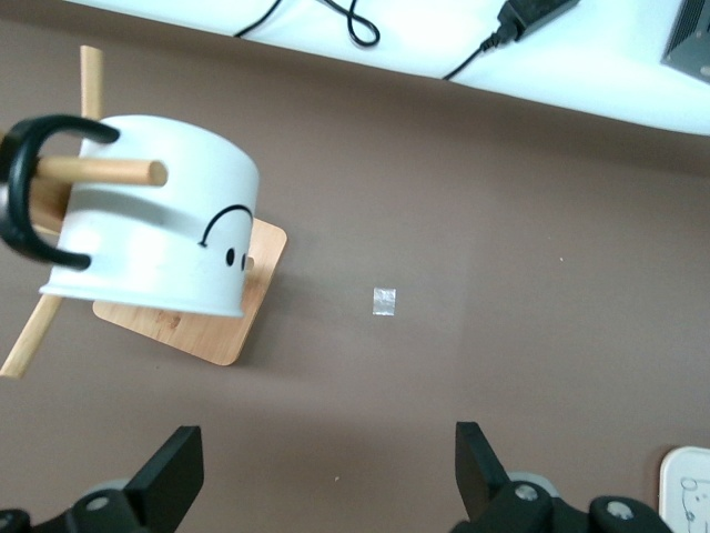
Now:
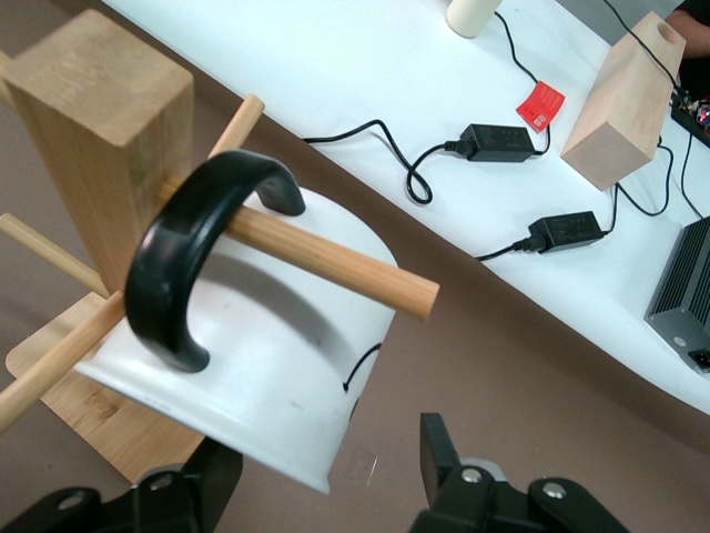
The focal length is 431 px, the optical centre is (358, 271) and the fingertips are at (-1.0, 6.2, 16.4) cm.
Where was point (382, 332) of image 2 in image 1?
[237, 196]
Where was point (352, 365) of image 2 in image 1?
[202, 229]
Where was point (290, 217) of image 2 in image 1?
[110, 146]
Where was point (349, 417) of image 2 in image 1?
[226, 263]
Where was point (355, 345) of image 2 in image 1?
[199, 214]
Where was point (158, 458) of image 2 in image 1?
[222, 341]
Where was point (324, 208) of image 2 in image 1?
[139, 126]
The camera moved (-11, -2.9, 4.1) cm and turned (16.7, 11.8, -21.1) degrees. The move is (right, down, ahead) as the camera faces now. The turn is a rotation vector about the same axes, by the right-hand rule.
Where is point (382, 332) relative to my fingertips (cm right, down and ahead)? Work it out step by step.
Same point in image 1: (237, 196)
Lens distortion: small
With the camera's turn undone = (237, 196) rotated by (-16.7, -11.8, 21.1) degrees = (154, 262)
Parallax in x = 154 − 382 = -228 px
Pixels from centre = 154 − 358 = -204 px
Depth = (focal length × move right − pixels from centre × move ahead) / parallax = (431 × (-11) − (-204) × 4.1) / (-228) = (-4741 − (-836.4)) / (-228) = -3904.6 / (-228) = 17.1 cm
Right of the camera = (x − centre x) × depth / focal length = (382 − 358) × 17.1 / 431 = 1.0 cm
Down from the camera = (y − centre y) × depth / focal length = (332 − 271) × 17.1 / 431 = 2.4 cm
From the fingertips = (right, down, depth) − fingertips = (1.0, 2.4, 17.1) − (-1.0, 6.2, 16.4) = (2.0, -3.8, 0.7) cm
Is that point where the fingertips would close? no
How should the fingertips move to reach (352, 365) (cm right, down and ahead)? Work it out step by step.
Same point in image 1: (202, 229)
Lens distortion: small
With the camera's turn undone = (202, 229) rotated by (-16.7, -11.8, 21.1) degrees = (100, 279)
Parallax in x = 100 − 352 = -252 px
Pixels from centre = 100 − 358 = -258 px
Depth = (focal length × move right − pixels from centre × move ahead) / parallax = (431 × (-11) − (-258) × 4.1) / (-252) = (-4741 − (-1057.8)) / (-252) = -3683.2 / (-252) = 14.6 cm
Right of the camera = (x − centre x) × depth / focal length = (352 − 358) × 14.6 / 431 = -0.2 cm
Down from the camera = (y − centre y) × depth / focal length = (365 − 271) × 14.6 / 431 = 3.2 cm
From the fingertips = (right, down, depth) − fingertips = (-0.2, 3.2, 14.6) − (-1.0, 6.2, 16.4) = (0.8, -3.0, -1.8) cm
Is that point where the fingertips would close? no
